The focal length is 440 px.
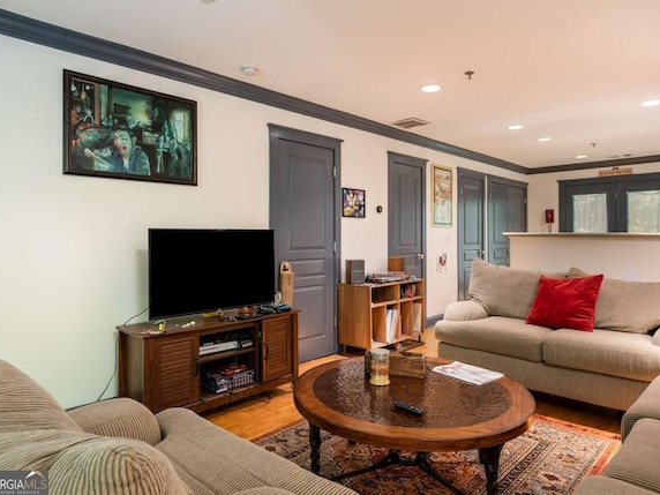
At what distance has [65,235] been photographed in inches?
107

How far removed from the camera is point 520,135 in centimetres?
541

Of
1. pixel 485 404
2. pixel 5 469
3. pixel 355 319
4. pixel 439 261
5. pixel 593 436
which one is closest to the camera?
pixel 5 469

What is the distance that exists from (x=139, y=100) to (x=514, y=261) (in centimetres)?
411

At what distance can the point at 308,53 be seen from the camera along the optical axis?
299 centimetres

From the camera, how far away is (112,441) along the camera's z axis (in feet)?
2.23

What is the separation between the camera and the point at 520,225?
7775mm

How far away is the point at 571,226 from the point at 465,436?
7320mm

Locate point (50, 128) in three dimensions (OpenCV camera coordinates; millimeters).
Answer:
(-1659, -706, 2655)

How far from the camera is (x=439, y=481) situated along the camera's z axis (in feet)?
6.64

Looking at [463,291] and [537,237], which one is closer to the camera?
[537,237]

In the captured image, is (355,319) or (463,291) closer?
(355,319)

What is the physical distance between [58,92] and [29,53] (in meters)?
0.24

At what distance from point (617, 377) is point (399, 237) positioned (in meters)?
2.87

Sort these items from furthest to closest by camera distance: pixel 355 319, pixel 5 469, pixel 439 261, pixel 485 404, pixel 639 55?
pixel 439 261 > pixel 355 319 > pixel 639 55 > pixel 485 404 > pixel 5 469

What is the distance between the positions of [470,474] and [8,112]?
3134mm

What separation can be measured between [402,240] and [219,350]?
2.87 meters

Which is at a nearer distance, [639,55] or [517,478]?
[517,478]

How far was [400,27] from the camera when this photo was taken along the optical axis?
260 cm

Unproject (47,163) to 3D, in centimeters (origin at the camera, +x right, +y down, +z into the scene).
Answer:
(-167, -50, 265)

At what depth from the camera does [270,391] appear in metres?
3.38

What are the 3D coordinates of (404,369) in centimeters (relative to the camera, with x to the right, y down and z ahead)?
(39, 63, 225)

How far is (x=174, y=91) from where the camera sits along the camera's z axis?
3.21m
